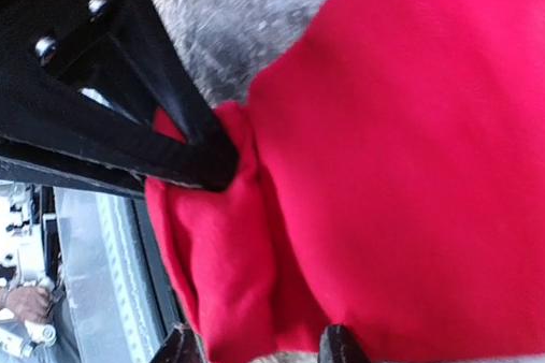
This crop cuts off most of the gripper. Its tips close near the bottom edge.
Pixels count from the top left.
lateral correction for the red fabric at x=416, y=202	right
